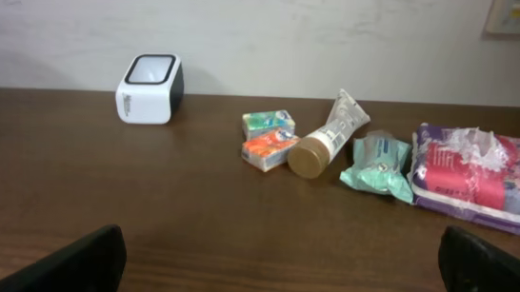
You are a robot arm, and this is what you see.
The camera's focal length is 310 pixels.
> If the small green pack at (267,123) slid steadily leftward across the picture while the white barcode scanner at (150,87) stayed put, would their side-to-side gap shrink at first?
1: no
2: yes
2
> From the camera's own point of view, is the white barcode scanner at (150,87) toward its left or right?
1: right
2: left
2
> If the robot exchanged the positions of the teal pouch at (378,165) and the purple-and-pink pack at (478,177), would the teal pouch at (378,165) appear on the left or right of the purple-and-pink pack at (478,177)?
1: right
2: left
1
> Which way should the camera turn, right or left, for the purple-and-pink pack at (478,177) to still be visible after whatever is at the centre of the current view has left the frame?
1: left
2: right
2
